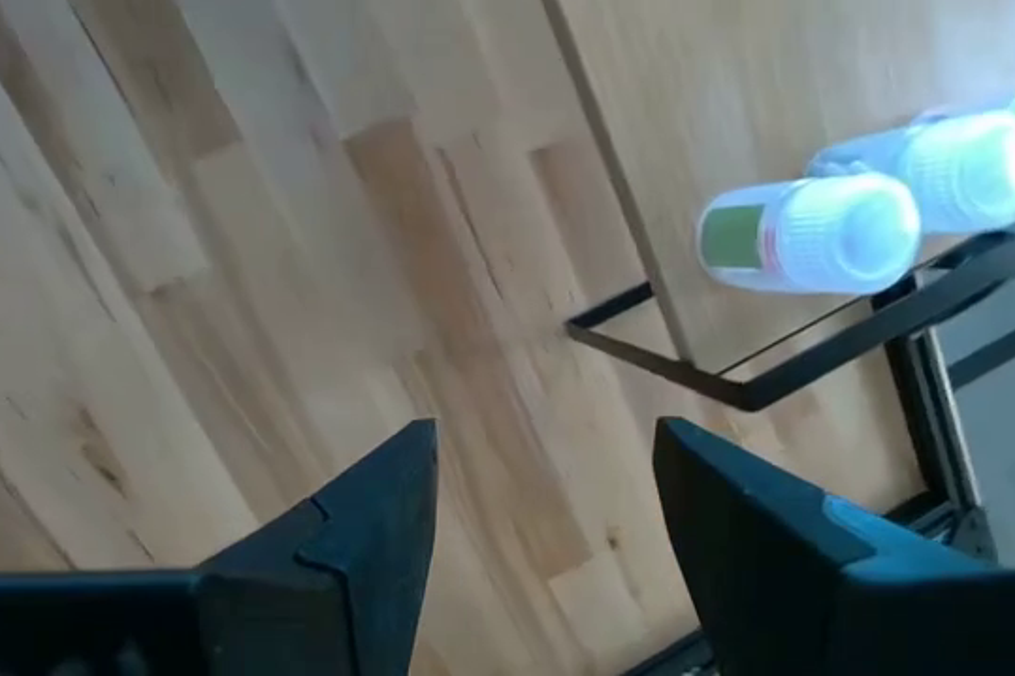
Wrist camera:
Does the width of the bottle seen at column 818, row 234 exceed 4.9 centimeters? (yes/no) no
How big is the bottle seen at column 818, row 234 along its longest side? ~6.7 centimeters
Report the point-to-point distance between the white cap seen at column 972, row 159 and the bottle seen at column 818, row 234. ~5.1 centimeters
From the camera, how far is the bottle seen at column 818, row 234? ~16.0 centimeters
